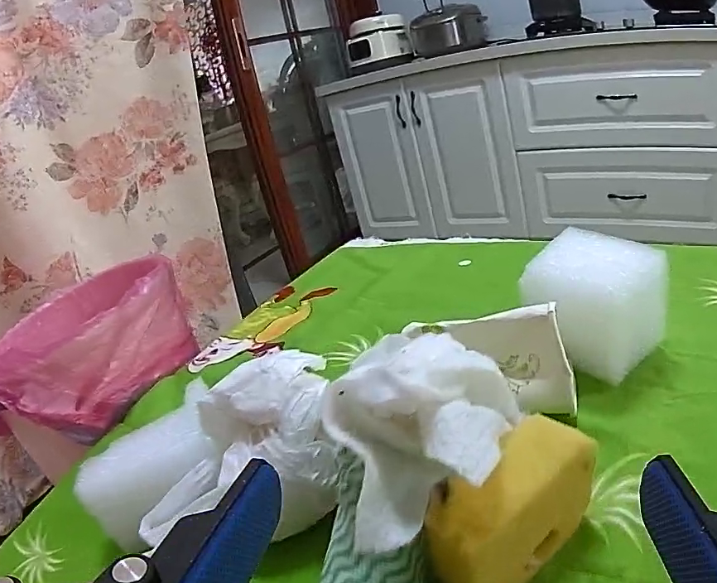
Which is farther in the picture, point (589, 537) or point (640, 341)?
point (640, 341)

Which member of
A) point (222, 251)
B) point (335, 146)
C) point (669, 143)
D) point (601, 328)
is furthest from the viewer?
point (335, 146)

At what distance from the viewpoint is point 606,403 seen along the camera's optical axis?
0.228 metres

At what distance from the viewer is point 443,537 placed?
0.450ft

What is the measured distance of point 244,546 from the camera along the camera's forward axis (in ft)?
0.311

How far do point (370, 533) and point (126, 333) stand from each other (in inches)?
12.02

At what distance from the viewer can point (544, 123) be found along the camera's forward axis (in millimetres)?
1515

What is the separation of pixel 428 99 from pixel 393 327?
1544mm

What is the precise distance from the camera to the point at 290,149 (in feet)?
7.109

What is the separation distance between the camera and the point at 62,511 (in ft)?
0.952

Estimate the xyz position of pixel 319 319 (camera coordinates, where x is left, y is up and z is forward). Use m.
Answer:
(0.033, -0.022, 0.420)

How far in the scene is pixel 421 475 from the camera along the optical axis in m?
0.144

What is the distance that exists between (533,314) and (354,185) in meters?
1.958

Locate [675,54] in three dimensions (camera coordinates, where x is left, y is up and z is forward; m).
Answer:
(-0.867, 0.718, 1.152)

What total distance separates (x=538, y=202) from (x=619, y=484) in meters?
1.613

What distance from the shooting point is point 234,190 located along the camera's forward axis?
208.8 centimetres

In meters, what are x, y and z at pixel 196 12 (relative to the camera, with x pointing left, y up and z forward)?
(0.700, 1.116, 1.771)

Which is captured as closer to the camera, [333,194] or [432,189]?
[432,189]

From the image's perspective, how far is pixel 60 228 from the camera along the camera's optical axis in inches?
22.51

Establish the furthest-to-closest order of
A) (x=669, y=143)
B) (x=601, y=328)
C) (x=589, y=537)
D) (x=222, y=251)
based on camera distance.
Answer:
(x=669, y=143) > (x=222, y=251) > (x=601, y=328) > (x=589, y=537)

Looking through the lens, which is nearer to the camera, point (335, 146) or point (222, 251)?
point (222, 251)

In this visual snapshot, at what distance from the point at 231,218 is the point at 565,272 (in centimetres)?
205.7

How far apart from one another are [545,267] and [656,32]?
1.387m
